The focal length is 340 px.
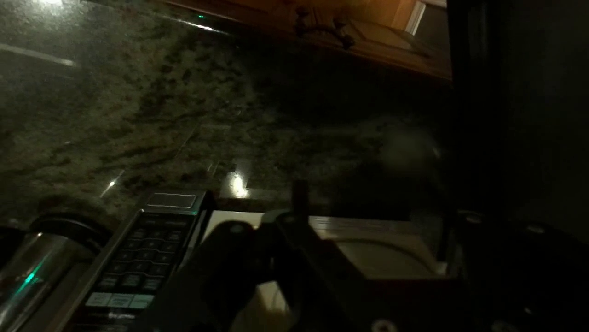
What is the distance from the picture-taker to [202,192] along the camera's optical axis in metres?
0.496

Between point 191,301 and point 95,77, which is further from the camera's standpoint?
point 95,77

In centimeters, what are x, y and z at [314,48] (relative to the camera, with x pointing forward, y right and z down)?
(41.5, 2.2, -14.6)

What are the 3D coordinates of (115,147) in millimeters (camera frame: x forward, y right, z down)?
(485, -261, -29)

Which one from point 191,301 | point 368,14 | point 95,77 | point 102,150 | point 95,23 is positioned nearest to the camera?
point 191,301

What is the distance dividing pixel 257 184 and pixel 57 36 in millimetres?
314

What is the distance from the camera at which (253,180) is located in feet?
1.677

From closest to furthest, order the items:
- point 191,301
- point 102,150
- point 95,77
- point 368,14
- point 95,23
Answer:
point 191,301 < point 95,23 < point 95,77 < point 102,150 < point 368,14

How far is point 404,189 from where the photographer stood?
0.516 meters

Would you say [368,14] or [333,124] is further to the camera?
[368,14]

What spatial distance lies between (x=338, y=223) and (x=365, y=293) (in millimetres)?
424

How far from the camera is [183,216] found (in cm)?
44.7

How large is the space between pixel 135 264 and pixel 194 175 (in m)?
0.170

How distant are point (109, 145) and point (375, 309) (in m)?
0.502

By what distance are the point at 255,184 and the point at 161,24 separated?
0.808 ft

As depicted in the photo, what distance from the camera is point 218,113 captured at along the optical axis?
0.457 metres

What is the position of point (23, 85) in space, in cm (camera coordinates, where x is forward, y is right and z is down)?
(44.2, -35.7, -10.6)

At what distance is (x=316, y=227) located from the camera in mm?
487

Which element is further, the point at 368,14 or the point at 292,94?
the point at 368,14

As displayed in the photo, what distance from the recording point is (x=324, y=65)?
0.424 m

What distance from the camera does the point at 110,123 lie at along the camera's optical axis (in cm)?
46.6

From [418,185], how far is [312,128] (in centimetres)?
18.7

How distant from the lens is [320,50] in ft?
1.364
